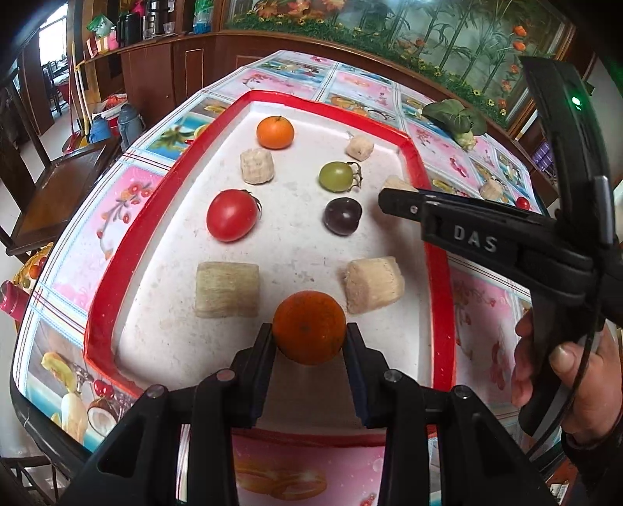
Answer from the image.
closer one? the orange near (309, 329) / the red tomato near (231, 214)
The orange.

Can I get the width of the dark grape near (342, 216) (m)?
0.025 meters.

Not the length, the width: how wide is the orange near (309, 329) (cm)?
3.4 centimeters.

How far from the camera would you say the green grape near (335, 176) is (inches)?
6.9 inches.

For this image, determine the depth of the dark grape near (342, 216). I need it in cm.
15.5 centimeters.

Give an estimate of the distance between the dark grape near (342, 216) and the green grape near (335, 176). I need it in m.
0.043 meters.

